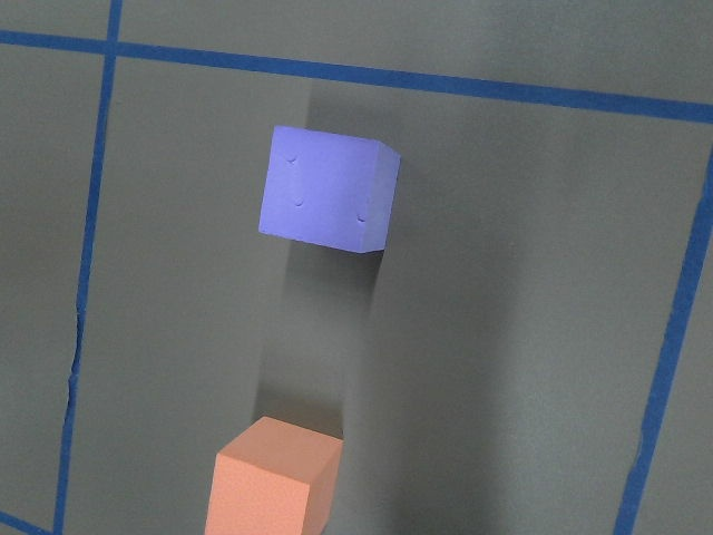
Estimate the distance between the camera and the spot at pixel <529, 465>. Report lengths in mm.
317 mm

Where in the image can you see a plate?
no plate in this image

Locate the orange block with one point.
<273, 484>

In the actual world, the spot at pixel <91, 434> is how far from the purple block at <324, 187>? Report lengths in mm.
291 mm

